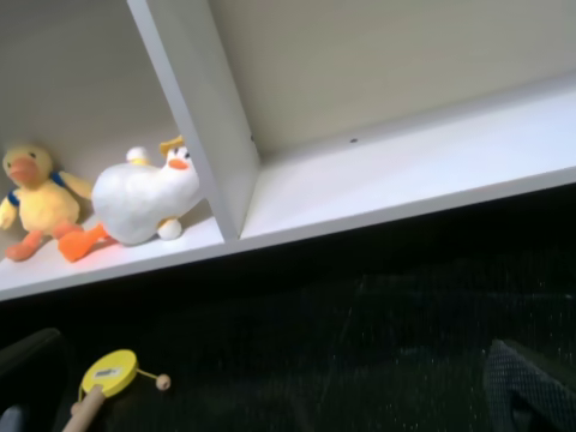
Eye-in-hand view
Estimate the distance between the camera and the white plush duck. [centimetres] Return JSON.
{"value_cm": 33.3}

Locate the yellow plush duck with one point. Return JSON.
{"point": [41, 201]}

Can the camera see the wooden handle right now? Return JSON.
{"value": true}

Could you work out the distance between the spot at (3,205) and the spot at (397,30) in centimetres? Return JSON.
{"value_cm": 48.6}

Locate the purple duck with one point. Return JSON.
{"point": null}

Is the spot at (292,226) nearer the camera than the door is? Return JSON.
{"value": null}

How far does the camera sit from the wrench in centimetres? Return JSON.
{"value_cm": null}

